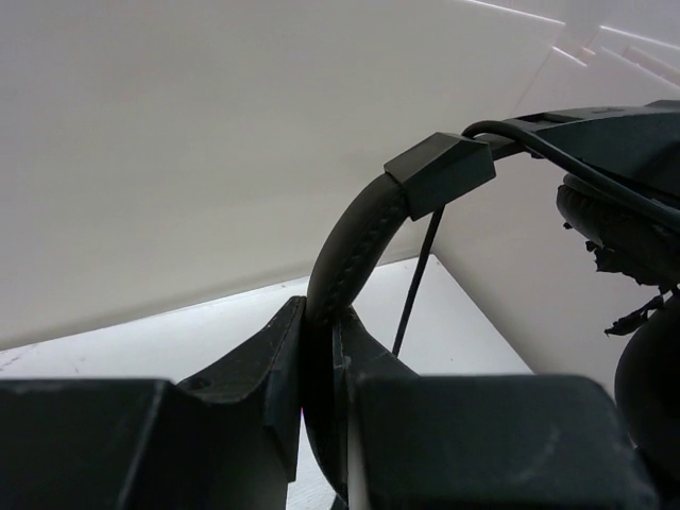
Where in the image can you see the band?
(356,250)

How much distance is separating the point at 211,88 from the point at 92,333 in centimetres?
43.3

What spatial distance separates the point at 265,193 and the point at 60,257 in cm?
29.4

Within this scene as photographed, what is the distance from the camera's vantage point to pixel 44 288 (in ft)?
1.857

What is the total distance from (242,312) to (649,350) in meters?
0.687

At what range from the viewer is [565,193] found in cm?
12.2

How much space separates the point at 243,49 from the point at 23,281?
1.358 feet

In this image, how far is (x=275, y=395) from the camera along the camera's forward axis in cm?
7.7

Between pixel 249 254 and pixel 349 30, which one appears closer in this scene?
pixel 349 30

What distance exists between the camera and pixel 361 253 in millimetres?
108

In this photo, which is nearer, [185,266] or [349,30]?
[349,30]

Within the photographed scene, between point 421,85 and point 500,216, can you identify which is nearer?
point 421,85

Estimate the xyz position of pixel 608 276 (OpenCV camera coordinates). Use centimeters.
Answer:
(50.1, 3.0, 77.6)

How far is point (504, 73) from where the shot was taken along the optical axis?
75.1 cm

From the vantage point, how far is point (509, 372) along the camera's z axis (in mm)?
871

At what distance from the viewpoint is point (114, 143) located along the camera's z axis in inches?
18.64

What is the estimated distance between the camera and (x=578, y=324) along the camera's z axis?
0.837 m

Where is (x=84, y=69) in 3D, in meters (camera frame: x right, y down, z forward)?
(-0.256, -0.190, 0.407)

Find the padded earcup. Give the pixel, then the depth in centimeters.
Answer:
[623,219], 10.9 centimeters
